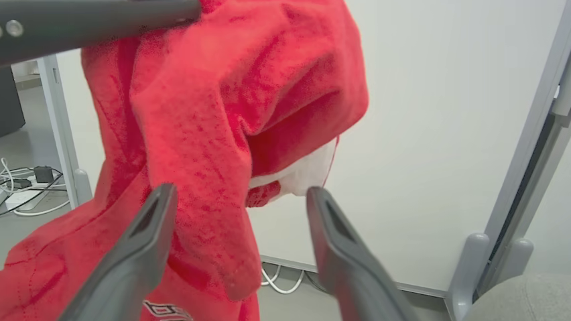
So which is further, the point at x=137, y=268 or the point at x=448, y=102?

The point at x=448, y=102.

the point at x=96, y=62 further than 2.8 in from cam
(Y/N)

Y.

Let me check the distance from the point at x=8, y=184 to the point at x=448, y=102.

Approximately 55.1 in.

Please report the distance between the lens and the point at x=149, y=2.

Approximately 4.6 in.

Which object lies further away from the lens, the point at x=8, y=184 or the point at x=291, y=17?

The point at x=8, y=184.

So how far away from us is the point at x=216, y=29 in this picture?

Approximately 4.8 in.

